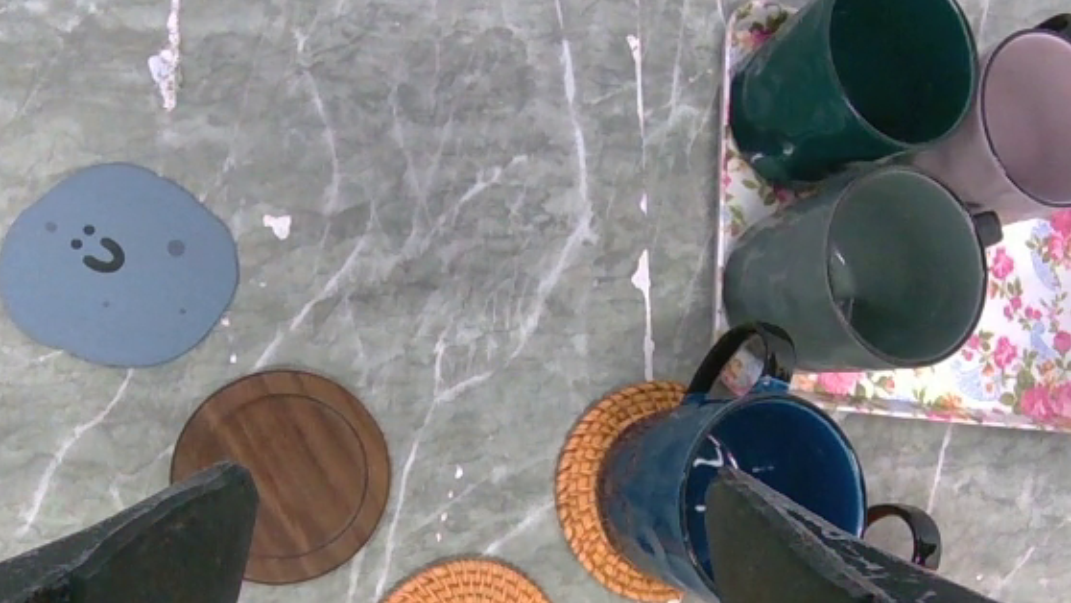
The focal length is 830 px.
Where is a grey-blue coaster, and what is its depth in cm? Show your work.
Pixel: (118, 265)
Edge pixels: (17, 218), (218, 318)
Span in the image = √((218 − 17)² + (318 − 218)²) = 225 px
Actual span ≈ 8.6 cm
Depth = focal length × actual span ÷ span in the image = 830 × 8.6 ÷ 225 = 31.7 cm
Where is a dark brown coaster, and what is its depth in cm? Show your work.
Pixel: (281, 423)
Edge pixels: (225, 387), (352, 554)
Span in the image = √((352 − 225)² + (554 − 387)²) = 210 px
Actual span ≈ 8.8 cm
Depth = focal length × actual span ÷ span in the image = 830 × 8.8 ÷ 210 = 34.8 cm
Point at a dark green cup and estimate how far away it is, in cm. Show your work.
Pixel: (897, 29)
Edge pixels: (812, 2), (887, 153)
Span in the image = √((887 − 812)² + (153 − 2)²) = 169 px
Actual span ≈ 7.5 cm
Depth = focal length × actual span ÷ span in the image = 830 × 7.5 ÷ 169 = 36.8 cm
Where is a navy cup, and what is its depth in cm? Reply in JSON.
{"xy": [762, 434], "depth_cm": 36.8}
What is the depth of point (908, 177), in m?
0.365
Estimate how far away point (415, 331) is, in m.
0.380
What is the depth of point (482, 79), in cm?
39.9
